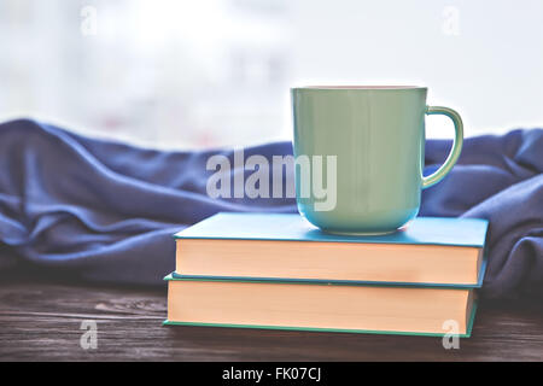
max dimension of the teal book cover located at (x=313, y=234) (inches): 8.0
the teal book cover located at (x=313, y=234) depth (inches): 27.4
the mug rim tip-to-tip length (inches): 3.5
length estimate for the bottom book located at (x=321, y=306) (inches): 7.5
